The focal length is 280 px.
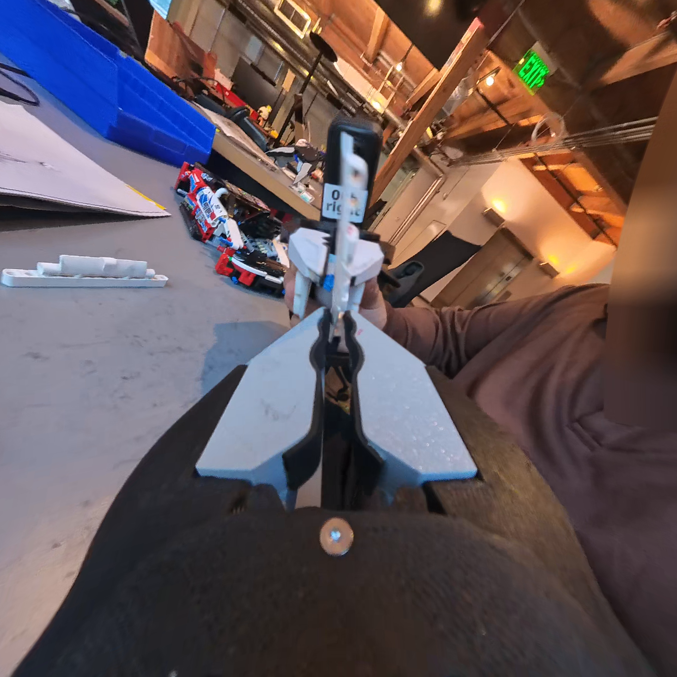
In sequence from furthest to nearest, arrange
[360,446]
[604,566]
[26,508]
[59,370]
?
[604,566], [59,370], [26,508], [360,446]

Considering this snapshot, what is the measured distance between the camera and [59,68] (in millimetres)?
436

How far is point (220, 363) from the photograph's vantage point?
0.23m

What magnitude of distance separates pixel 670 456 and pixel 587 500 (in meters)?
0.07

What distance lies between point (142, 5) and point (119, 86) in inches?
16.18

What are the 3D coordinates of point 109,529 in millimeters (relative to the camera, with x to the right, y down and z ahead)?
(-44, 36, 54)

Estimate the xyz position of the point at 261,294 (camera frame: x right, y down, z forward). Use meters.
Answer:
(-0.101, -0.058, 0.373)

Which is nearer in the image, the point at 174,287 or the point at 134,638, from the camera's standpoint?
the point at 134,638

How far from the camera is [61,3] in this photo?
6.018 feet

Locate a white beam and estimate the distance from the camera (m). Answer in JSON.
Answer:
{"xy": [348, 234], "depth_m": 0.129}

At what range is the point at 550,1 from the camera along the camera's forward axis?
2.88m

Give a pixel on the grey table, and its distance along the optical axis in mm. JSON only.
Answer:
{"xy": [91, 366], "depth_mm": 167}

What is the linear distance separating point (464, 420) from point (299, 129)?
3.45 m

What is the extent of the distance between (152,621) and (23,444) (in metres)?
0.14

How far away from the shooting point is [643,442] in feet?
0.72

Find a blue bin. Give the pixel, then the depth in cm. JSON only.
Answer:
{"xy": [91, 84], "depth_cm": 42.7}

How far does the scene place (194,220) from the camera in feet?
1.31

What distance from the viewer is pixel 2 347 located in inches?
5.77

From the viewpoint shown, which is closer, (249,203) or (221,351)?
(221,351)

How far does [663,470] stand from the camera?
20.5cm
